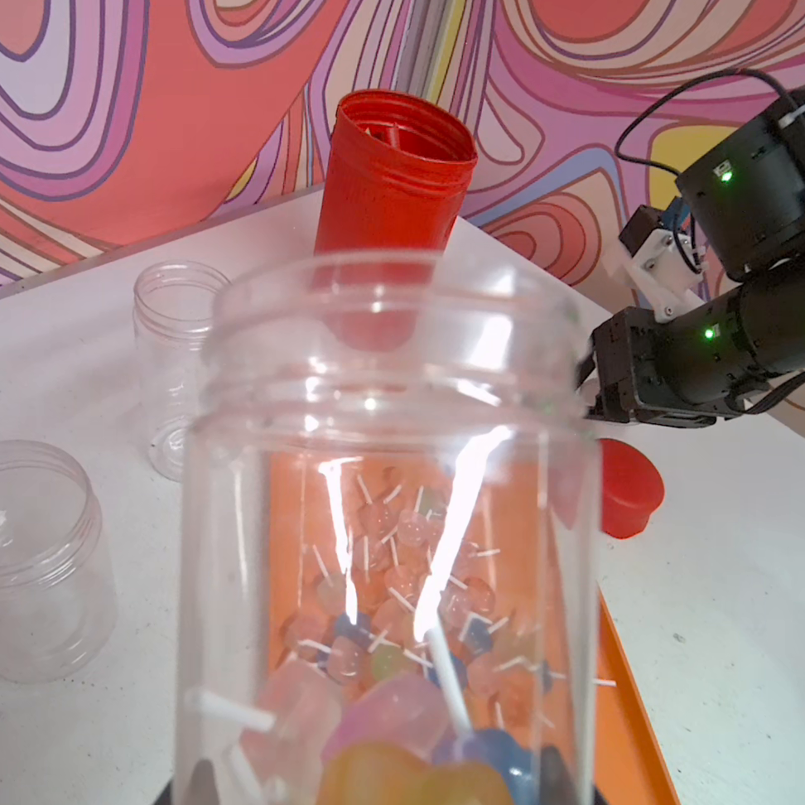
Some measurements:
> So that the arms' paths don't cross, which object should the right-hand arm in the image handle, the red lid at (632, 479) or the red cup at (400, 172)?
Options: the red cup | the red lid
the red lid
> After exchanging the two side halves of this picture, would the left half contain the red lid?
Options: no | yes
yes
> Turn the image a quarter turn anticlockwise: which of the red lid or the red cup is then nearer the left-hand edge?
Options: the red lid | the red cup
the red cup
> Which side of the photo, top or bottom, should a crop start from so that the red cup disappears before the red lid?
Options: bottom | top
top
